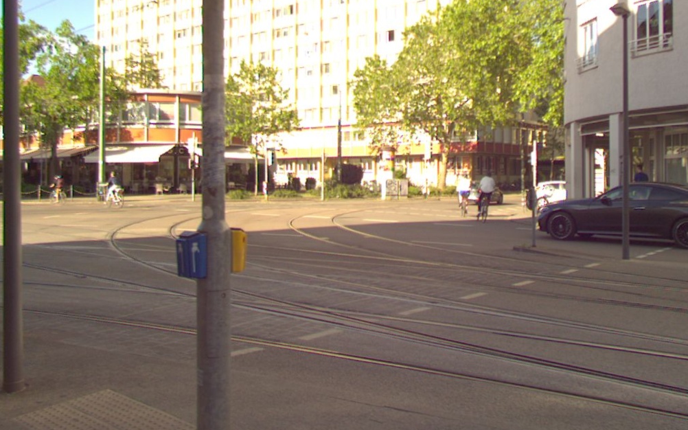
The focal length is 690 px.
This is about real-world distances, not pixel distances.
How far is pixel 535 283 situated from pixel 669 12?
459 inches

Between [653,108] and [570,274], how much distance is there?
381 inches

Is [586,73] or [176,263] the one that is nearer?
[176,263]

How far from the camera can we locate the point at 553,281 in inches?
422

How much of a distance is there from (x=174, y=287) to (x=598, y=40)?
15.7 meters

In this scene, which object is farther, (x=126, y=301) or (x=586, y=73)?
(x=586, y=73)

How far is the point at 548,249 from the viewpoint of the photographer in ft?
54.3

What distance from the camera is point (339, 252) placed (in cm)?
1692

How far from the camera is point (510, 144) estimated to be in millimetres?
77656

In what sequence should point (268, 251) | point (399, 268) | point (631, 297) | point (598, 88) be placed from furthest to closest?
point (598, 88) > point (268, 251) > point (399, 268) > point (631, 297)

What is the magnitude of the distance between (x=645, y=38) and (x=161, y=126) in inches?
1633

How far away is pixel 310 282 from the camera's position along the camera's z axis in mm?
11700

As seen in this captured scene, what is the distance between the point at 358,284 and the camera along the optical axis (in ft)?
36.6

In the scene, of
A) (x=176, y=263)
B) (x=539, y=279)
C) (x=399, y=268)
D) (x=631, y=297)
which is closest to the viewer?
(x=631, y=297)

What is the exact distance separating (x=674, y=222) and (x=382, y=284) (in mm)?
7448

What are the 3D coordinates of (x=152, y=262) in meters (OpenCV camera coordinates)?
(-4.37, 1.04, 16.00)

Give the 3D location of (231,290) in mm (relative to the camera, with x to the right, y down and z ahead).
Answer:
(-1778, 1165, 11151)

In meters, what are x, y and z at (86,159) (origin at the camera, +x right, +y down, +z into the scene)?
(-21.12, -4.54, 57.11)

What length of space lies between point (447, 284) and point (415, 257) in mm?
4374

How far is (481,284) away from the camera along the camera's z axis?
1106 centimetres

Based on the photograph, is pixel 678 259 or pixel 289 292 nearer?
pixel 289 292

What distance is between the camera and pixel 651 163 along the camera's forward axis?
82.1 ft

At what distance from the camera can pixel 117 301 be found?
1046 centimetres
